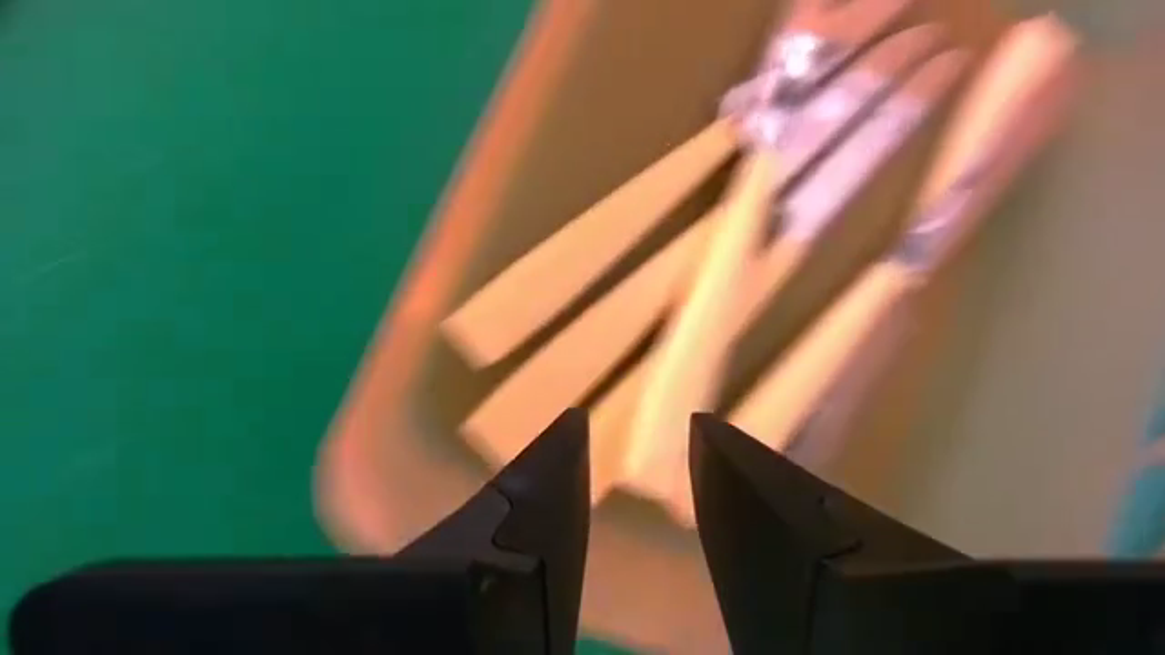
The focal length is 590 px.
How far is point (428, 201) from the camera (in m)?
0.179
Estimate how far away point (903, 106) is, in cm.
20.7
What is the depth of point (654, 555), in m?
0.178
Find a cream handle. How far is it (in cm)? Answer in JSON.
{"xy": [543, 281], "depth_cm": 17.8}
